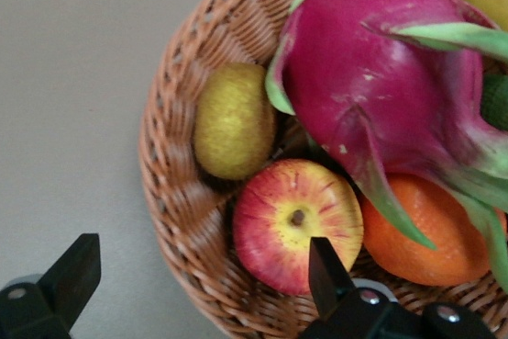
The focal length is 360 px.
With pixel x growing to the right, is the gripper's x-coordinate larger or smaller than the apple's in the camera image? smaller
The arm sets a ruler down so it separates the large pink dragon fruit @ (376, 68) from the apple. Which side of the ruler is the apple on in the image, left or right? left
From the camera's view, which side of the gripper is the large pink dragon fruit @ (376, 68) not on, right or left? left
